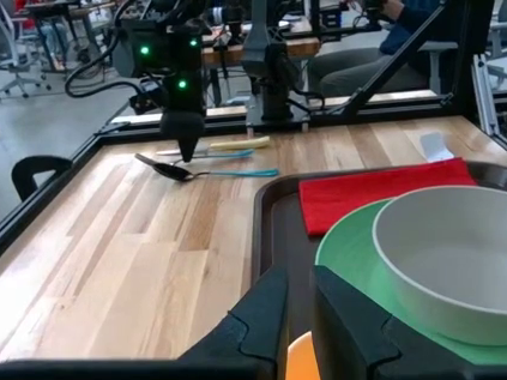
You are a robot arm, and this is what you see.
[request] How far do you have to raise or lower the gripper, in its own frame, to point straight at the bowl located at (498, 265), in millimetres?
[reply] 115 mm down
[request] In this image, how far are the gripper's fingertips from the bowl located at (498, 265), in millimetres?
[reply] about 342 mm
